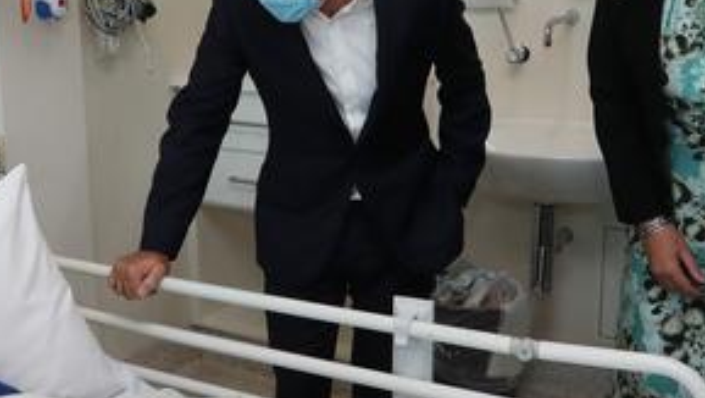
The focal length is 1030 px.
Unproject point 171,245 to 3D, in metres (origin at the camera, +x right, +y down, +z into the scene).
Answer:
(-0.32, 0.08, 1.80)

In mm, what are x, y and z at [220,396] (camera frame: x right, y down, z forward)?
(-222, 331, 1732)

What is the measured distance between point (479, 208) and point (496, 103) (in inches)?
13.6

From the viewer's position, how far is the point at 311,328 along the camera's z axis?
1.89m

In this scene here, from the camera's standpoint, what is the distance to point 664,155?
1.76 meters

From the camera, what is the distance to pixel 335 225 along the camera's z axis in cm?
182

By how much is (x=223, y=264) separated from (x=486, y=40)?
3.79 feet

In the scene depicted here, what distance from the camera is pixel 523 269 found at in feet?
10.7

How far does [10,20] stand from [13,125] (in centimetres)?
26

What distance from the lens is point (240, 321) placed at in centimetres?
358

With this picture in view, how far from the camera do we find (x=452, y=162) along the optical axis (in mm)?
1922

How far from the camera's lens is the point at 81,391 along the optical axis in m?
1.70

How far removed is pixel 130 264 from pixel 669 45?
949 millimetres

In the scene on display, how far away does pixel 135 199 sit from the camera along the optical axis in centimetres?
309

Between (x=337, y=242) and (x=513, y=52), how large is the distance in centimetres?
140

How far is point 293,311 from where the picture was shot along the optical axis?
5.35 feet

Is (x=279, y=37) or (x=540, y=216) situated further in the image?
(x=540, y=216)

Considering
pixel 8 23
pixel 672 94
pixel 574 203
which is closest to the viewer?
pixel 672 94

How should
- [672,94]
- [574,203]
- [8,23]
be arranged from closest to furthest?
1. [672,94]
2. [8,23]
3. [574,203]

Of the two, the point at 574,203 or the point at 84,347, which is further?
the point at 574,203

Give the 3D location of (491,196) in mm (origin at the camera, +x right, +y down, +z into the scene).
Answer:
(410, -10, 3077)

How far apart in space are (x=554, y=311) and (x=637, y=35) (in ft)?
5.56

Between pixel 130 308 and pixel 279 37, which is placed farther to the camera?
pixel 130 308
